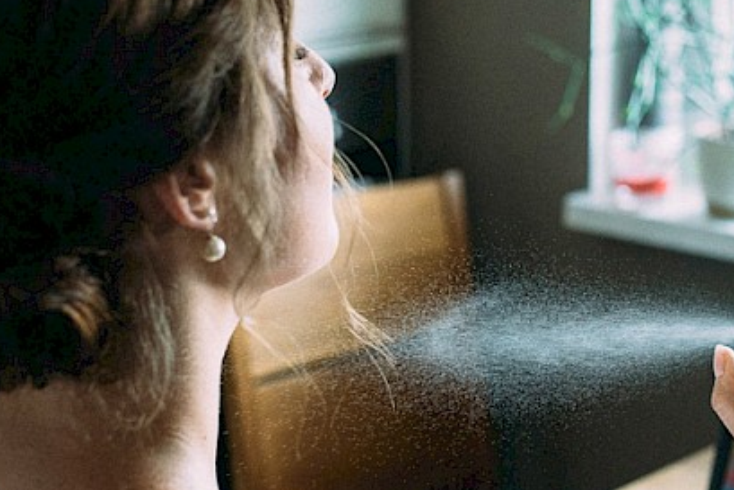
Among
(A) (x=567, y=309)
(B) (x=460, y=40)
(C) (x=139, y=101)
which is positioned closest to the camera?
(C) (x=139, y=101)

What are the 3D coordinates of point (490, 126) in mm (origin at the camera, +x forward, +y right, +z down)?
(2872, 209, -200)

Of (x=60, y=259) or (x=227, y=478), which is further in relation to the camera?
(x=227, y=478)

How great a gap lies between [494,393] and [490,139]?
0.46m

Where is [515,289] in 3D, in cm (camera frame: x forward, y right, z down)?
(289, 25, 8)

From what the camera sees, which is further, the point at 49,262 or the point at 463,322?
the point at 463,322

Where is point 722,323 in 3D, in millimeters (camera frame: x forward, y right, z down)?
(2496, 526, 117)

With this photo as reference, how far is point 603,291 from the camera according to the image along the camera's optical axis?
8.84 ft

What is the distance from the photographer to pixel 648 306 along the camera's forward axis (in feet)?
8.67

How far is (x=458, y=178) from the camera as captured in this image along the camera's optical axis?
2626 mm

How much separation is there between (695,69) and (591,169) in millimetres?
248

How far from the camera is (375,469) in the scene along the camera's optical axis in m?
2.47

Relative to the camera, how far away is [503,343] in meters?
2.00

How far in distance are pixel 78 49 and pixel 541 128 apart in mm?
1879

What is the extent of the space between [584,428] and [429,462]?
0.33 metres

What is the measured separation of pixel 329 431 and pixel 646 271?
563 millimetres

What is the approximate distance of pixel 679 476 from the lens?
2120mm

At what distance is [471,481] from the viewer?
260 centimetres

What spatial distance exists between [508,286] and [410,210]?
394 mm

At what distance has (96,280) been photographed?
1.04m

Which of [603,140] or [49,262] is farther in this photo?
[603,140]

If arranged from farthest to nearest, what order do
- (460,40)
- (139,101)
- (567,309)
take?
(460,40)
(567,309)
(139,101)

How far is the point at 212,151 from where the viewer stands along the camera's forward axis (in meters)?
1.04
